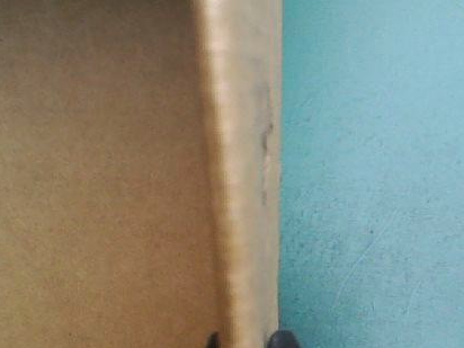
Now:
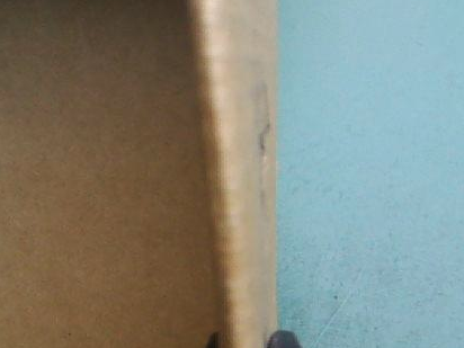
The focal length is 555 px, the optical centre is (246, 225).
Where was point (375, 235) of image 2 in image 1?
[410, 179]
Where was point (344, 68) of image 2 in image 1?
[390, 29]
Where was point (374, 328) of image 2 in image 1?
[405, 258]
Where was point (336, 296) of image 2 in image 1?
[372, 231]
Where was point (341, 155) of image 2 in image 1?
[383, 108]
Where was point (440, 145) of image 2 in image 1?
out of view
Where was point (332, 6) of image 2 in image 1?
out of view
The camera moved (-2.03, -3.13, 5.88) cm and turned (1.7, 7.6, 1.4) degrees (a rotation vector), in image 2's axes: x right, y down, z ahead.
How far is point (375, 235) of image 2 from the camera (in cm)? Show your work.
Same point in image 1: (410, 179)
Lens distortion: small
Corrected for the turn = (410, 179) rotated by (-1.7, -7.6, -1.4) degrees = (331, 194)
Shift in x = 331 - 375 = -44 px
Pixels from centre = 331 - 246 = 85 px
Depth = (focal length * move right - pixels from centre * move ahead) / shift = (555 * (-2.03) - 85 * 5.88) / (-44) = (-1126.65 - 499.8) / (-44) = -1626.45 / (-44) = 37.0 cm
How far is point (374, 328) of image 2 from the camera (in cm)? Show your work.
Same point in image 1: (405, 258)
Lens distortion: small
Corrected for the turn = (405, 258) rotated by (-1.7, -7.6, -1.4) degrees = (329, 270)
Shift in y = 270 - 328 = -58 px
Pixels from centre = 270 - 225 = 45 px
Depth = (focal length * move down - pixels from centre * move ahead) / shift = (555 * (-3.13) - 45 * 5.88) / (-58) = (-1737.15 - 264.6) / (-58) = -2001.75 / (-58) = 34.5 cm
